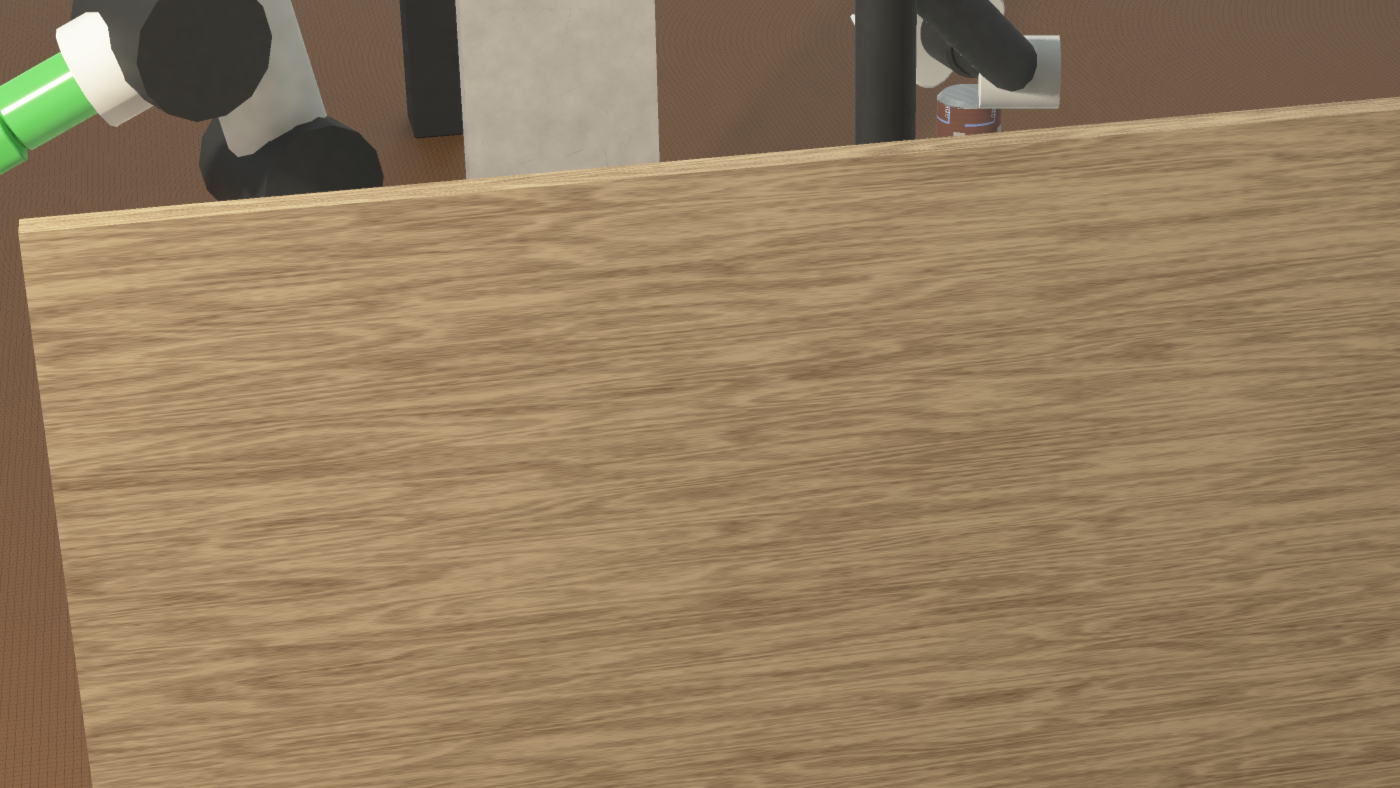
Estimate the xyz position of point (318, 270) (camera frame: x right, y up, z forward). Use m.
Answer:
(-0.196, 0.063, 1.446)

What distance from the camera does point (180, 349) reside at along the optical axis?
1.450m

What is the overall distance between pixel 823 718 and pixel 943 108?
2.689 feet

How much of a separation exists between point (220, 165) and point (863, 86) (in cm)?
63.1

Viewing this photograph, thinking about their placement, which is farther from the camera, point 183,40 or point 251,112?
point 251,112

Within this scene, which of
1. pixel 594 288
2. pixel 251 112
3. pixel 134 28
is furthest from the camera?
pixel 251 112

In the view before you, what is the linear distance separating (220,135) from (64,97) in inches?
8.92

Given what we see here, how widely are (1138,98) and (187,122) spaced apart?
6.107 feet

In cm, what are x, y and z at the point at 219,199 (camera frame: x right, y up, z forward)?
(-38.4, 15.5, 224.9)

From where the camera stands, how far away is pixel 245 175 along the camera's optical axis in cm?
218.3

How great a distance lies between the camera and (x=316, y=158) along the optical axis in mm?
2174

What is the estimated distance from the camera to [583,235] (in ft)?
4.812

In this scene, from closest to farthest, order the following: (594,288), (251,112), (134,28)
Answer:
1. (594,288)
2. (134,28)
3. (251,112)

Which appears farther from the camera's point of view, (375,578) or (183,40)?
(183,40)

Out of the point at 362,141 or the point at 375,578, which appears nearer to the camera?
the point at 375,578

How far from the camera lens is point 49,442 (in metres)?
1.457

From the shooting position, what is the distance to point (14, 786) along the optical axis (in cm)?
334.8

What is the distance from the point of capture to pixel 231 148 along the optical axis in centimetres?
219.8

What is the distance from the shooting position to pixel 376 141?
17.652 ft

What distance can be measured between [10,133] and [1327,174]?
3.168ft

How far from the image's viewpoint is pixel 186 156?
5328 mm

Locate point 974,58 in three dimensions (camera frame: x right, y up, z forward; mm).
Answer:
(189, 230, 1933)

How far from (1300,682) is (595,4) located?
7.979ft
